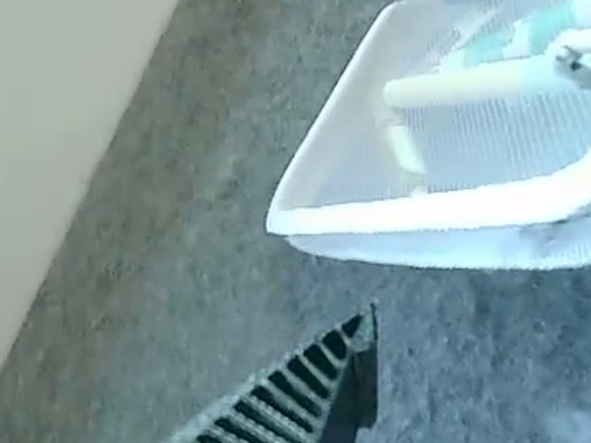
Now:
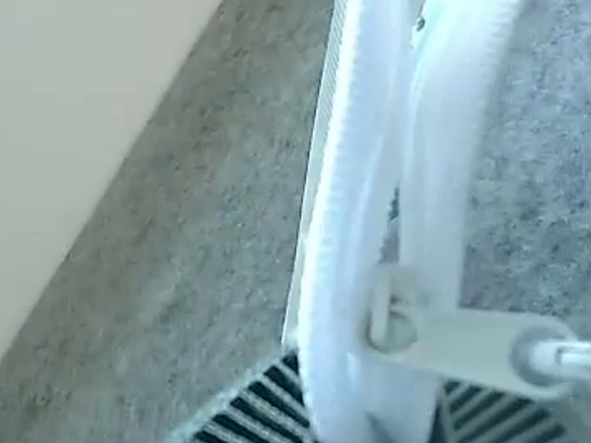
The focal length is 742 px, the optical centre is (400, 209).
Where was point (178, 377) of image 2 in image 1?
[246, 247]
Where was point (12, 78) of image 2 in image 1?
out of view
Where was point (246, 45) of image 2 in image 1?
out of view
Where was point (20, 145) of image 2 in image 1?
[63, 36]
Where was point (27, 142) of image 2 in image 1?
[69, 32]
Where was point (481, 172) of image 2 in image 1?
hidden
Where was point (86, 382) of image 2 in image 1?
[157, 255]
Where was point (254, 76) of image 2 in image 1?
out of view
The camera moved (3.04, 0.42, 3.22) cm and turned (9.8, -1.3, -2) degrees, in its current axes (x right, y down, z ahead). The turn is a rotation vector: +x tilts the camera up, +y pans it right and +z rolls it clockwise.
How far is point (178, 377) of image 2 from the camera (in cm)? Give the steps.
Match in image 1: (246, 247)
Lens distortion: small
Without the rotation = (246, 247) rotated by (-9.8, 1.3, 2) degrees = (257, 371)
Parallax in x = 257 - 178 = 79 px
Pixels from centre = 257 - 400 = -143 px
Depth = (focal length * move right - pixels from centre * move ahead) / parallax = (742 * 3.04 - (-143) * 3.22) / 79 = (2255.68 - (-460.46)) / 79 = 2716.14 / 79 = 34.4 cm
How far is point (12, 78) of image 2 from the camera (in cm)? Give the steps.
Match in image 1: out of view, so can't triangulate
Depth by eye: about 42.3 cm
